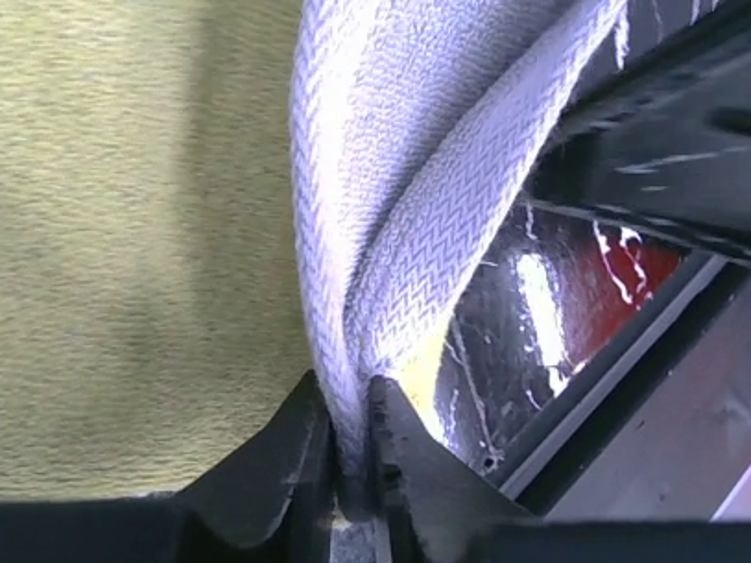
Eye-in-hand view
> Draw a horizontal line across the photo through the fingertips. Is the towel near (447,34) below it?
No.
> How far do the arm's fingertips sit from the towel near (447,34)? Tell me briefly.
Approximately 7.4cm.
